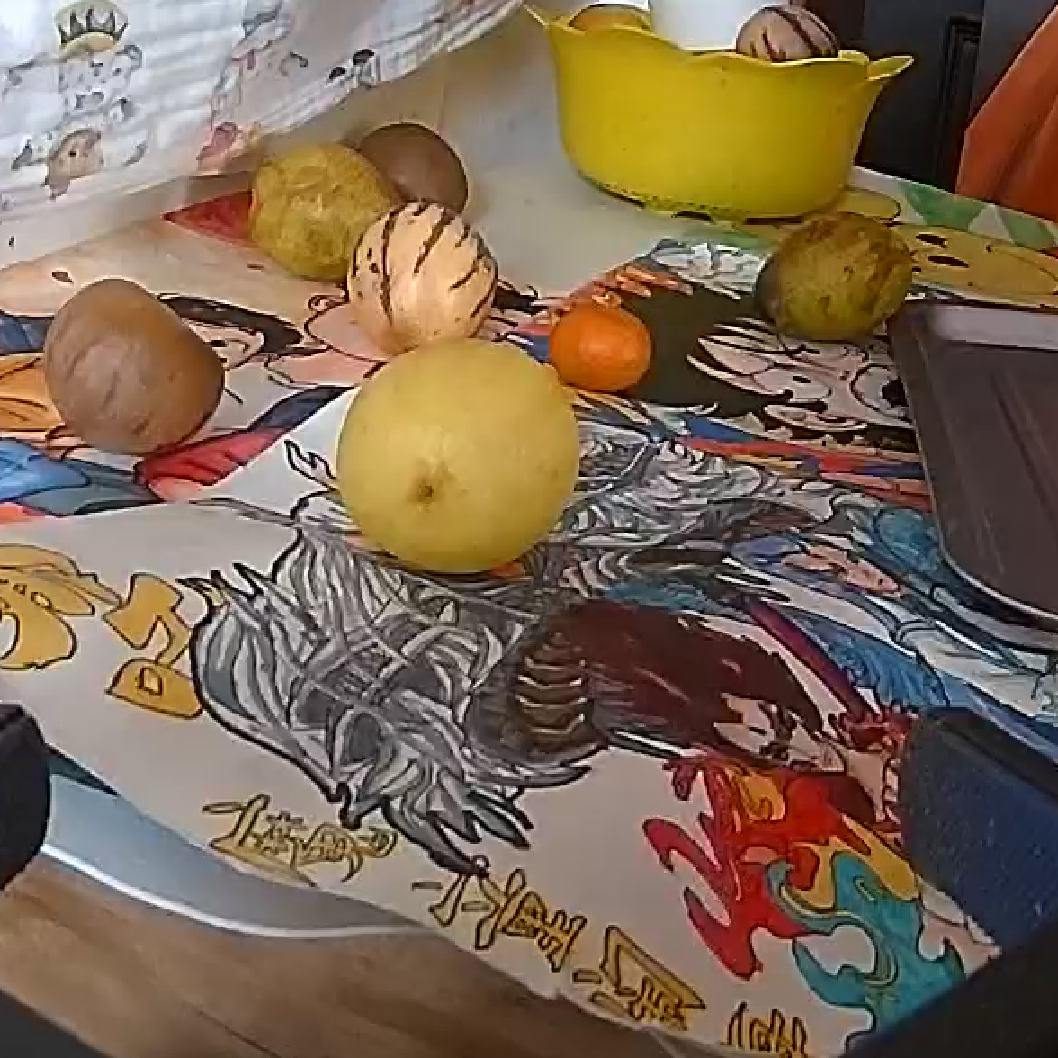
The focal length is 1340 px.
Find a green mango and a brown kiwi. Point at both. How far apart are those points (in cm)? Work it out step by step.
Green mango: pixel (833, 276), depth ≈ 51.0 cm
Brown kiwi: pixel (132, 366), depth ≈ 33.8 cm
Offset across the image ≈ 23.3 cm
Depth offset = 51.0 − 33.8 = 17.2 cm
Total distance = √(offset across the image² + depth offset²) = √(23.3² + 17.2²) = 29.0 cm
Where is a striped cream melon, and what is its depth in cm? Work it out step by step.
Position in the image: (420, 276)
Edges: (346, 292), (490, 253)
Apparent span = √((490 − 346)² + (292 − 253)²) = 149 px
True span ≈ 5.0 cm
Depth = focal length × true span ÷ apparent span = 1340 × 5.0 ÷ 149 = 45.0 cm
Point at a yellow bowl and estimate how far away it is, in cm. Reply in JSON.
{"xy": [717, 128], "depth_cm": 67.1}
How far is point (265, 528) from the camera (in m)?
0.322
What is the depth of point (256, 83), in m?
0.524
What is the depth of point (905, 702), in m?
0.265
